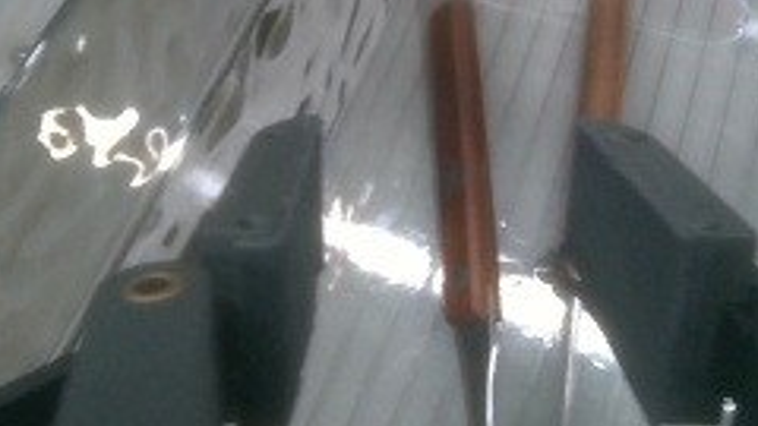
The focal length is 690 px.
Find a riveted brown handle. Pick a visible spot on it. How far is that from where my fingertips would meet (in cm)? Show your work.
Where the fingertips would meet: pixel (438, 163), depth ≈ 11.2 cm
Riveted brown handle: pixel (472, 304), depth ≈ 18.3 cm
Forward = object depth - fingertip depth = 18.3 - 11.2 = 7.1 cm
Right of the fingertips ≈ 1.5 cm
Down from the fingertips ≈ 4.2 cm
Straight-line distance = √(forward² + right² + down²) = √(7.1² + 1.5² + 4.2²) = 8.4 cm
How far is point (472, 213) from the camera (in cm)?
19.2
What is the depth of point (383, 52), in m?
0.228
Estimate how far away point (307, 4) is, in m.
0.172
